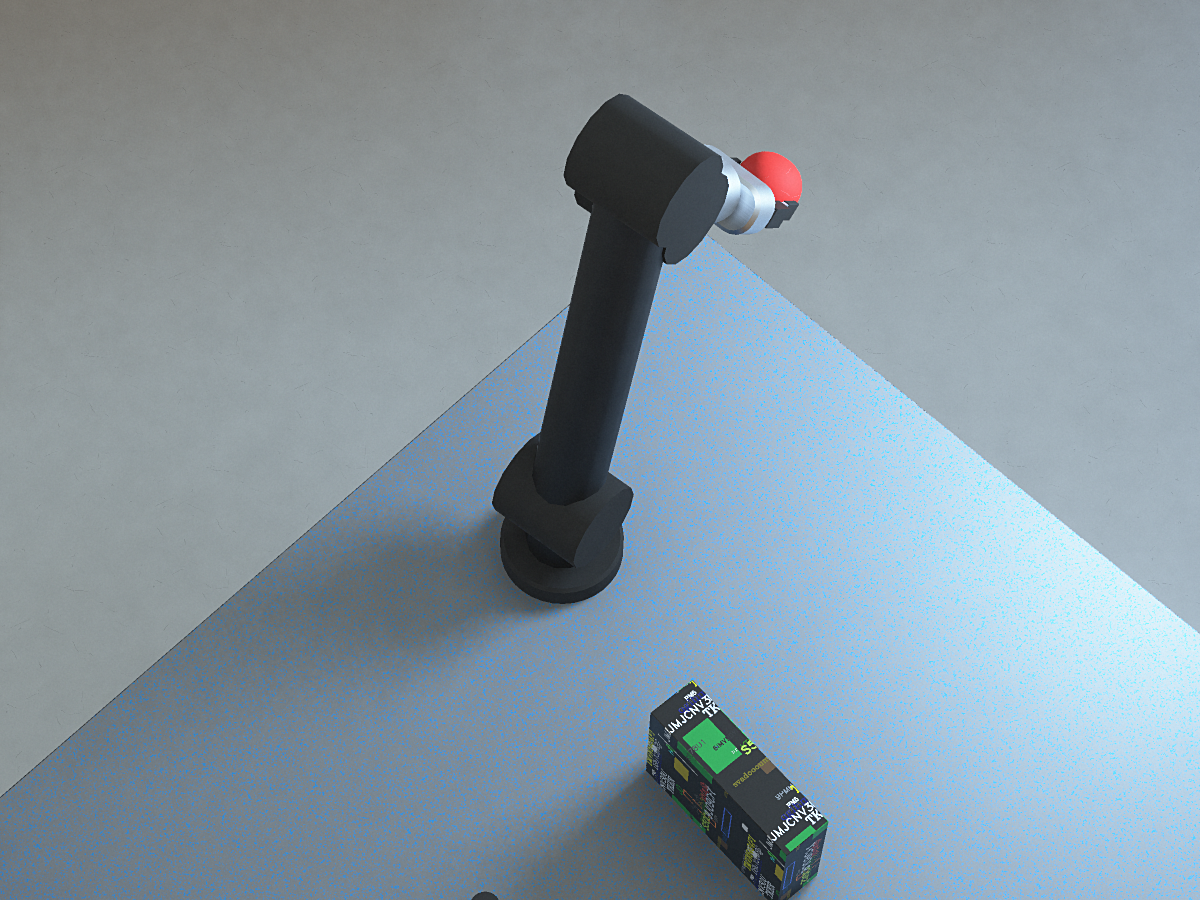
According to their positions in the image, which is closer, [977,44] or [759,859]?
[759,859]

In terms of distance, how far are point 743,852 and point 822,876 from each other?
0.105 m

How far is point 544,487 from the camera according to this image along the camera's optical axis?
347.3 centimetres

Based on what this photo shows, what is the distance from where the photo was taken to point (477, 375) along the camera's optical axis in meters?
4.813

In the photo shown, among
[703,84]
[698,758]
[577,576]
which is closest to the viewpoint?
[698,758]

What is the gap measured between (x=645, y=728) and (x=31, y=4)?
2.140m

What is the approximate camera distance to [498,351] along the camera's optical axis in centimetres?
483.4

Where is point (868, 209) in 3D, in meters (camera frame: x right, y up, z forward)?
(0.422, 0.378, 4.975)

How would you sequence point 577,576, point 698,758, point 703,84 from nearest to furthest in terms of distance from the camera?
1. point 698,758
2. point 577,576
3. point 703,84

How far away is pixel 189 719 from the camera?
353.1cm

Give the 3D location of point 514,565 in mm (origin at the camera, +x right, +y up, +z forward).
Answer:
(-97, -131, 3594)

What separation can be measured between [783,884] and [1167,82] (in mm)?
2150

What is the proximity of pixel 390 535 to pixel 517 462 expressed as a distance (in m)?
0.229

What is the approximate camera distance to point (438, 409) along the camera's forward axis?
15.690 ft

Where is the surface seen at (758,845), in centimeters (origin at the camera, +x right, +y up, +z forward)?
(16.8, -41.9, 335.3)

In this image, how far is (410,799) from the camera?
3.489m

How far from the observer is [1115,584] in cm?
363.7

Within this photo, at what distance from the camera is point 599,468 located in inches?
135.55

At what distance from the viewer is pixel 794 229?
4954mm

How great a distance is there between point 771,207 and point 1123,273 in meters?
1.682

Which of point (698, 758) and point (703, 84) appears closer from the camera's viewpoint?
point (698, 758)

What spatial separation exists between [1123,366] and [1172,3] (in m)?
0.706
